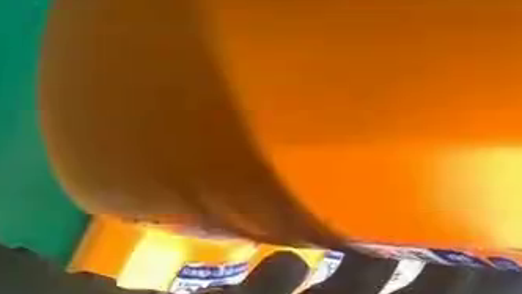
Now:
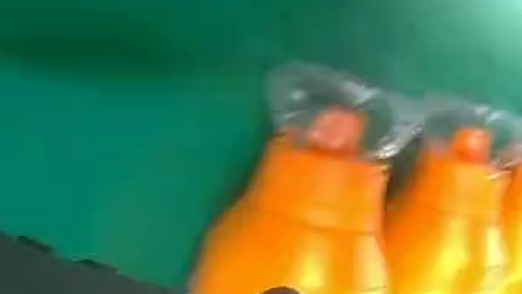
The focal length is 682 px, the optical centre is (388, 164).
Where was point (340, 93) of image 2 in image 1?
moved
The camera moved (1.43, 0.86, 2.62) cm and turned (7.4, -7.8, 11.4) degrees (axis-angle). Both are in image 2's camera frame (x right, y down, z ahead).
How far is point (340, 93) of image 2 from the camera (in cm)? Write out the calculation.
Same point in image 1: it moved, so can't triangulate
Depth ≈ 25.7 cm
